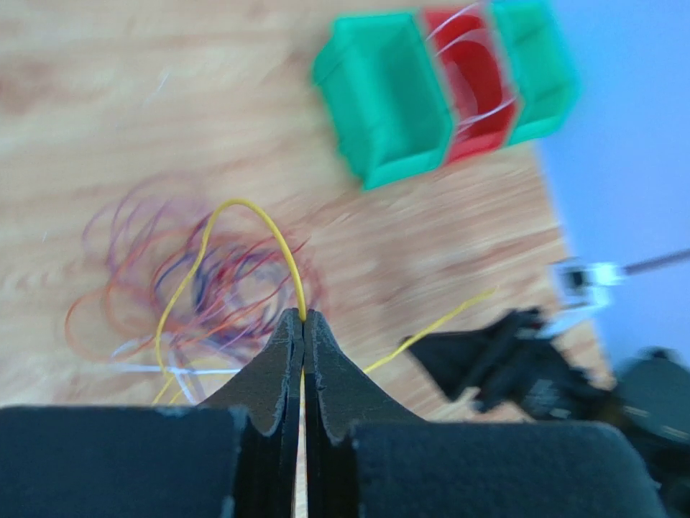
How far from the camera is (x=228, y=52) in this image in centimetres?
51.3

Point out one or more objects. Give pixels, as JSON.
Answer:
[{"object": "yellow cable", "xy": [246, 203]}]

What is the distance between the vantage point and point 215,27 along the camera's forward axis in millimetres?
510

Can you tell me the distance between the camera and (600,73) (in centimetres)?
69.7

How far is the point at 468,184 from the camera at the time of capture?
2.173 ft

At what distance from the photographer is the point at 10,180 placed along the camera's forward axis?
0.387 metres

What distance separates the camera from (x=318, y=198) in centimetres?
54.0

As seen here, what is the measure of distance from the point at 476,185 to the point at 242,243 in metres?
0.355

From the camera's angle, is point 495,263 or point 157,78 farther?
point 495,263

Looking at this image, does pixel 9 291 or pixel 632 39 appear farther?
pixel 632 39

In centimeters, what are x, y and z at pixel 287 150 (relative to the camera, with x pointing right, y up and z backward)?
(-6.7, 12.3, -53.0)

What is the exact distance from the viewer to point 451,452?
0.032m

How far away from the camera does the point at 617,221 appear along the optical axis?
0.732m

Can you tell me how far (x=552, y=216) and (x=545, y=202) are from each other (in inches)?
0.99

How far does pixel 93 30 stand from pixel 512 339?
488 mm

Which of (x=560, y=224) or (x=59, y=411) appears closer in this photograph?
(x=59, y=411)

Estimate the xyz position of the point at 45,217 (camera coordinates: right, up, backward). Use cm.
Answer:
(-26.9, 3.7, -39.6)

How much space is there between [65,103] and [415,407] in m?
0.494
